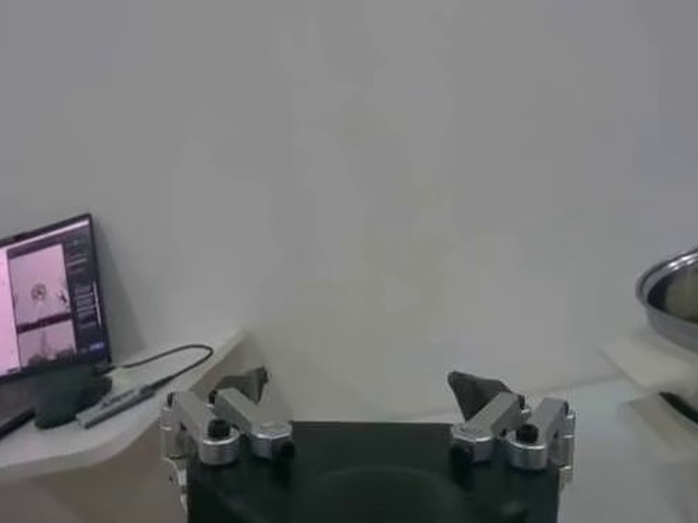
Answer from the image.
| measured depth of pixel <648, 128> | 24.6in |
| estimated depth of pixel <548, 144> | 25.7in |
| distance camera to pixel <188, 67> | 29.3in |
